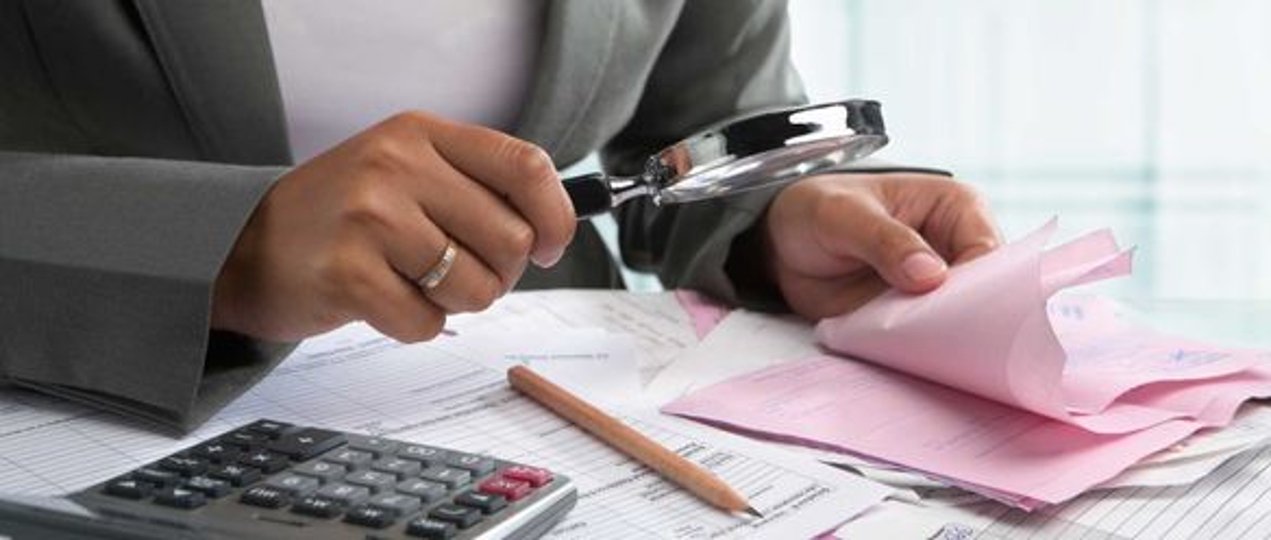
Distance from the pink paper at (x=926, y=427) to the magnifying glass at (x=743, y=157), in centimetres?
approx. 11.2 cm
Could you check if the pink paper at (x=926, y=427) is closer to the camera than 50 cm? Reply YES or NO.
NO
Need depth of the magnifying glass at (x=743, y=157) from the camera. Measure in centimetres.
approx. 72.0 cm
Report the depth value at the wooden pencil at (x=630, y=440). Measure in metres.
approx. 0.640 m
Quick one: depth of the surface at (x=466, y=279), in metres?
approx. 0.669 m
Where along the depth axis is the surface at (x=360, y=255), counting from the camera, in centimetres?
approx. 65.7 cm
